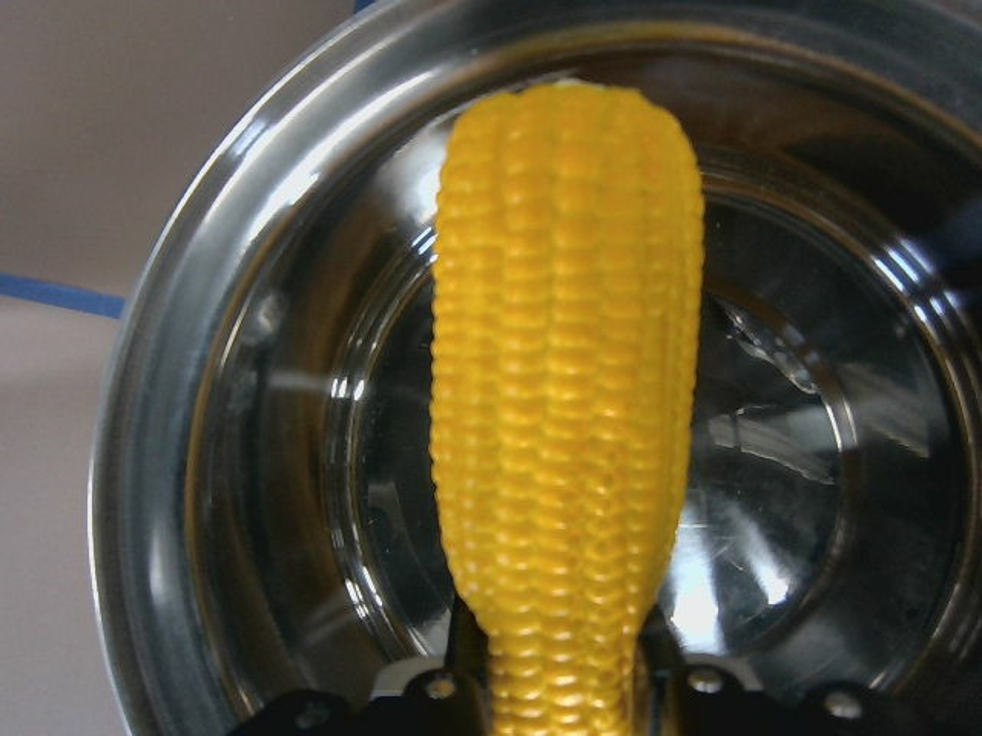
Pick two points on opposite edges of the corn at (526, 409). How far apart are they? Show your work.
Real span ≈ 5.1 cm
Edges: (430, 408), (691, 411)
Span in the image = √((691 - 430)² + (411 - 408)²) = 261 px
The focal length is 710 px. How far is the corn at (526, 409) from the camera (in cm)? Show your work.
Depth = focal length · real span / span in the image = 710 · 5.1 / 261 = 13.9 cm
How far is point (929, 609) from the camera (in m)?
0.196
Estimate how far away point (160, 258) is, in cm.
16.8
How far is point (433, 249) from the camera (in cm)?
20.8
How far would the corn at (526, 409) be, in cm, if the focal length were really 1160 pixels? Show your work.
Depth = focal length · real span / span in the image = 1160 · 5.1 / 261 = 22.7 cm
